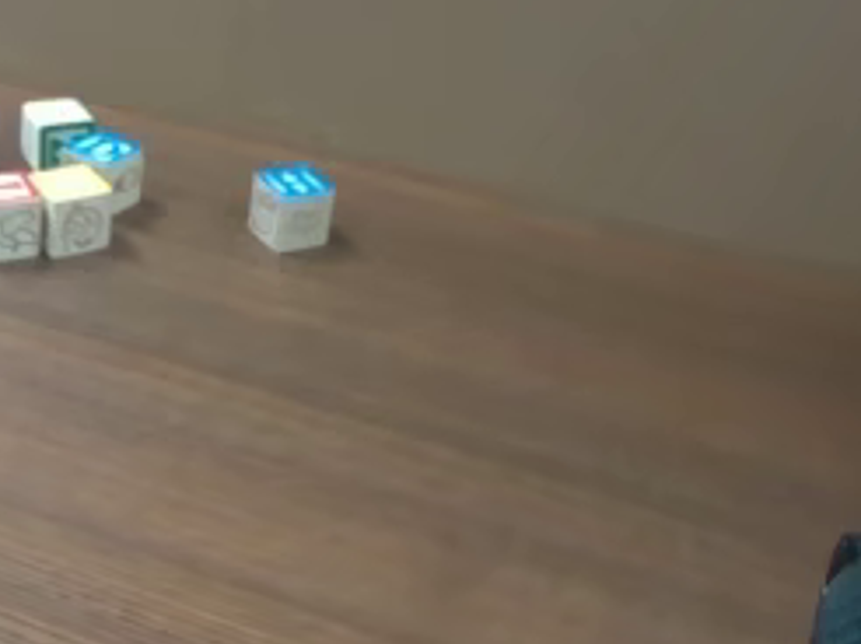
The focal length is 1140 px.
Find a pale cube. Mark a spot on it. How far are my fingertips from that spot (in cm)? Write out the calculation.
Where the fingertips would meet: at (266, 589), depth ≈ 9.5 cm
Pale cube: at (75, 190), depth ≈ 51.5 cm
Forward = object depth - fingertip depth = 51.5 - 9.5 = 42.0 cm
Right of the fingertips ≈ -8.8 cm
Down from the fingertips ≈ -2.7 cm
Total distance = √(forward² + right² + down²) = √(42.0² + (-8.8)² + (-2.7)²) = 43.0 cm
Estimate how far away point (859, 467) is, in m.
0.440
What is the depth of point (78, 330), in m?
0.467
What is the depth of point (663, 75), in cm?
58.5
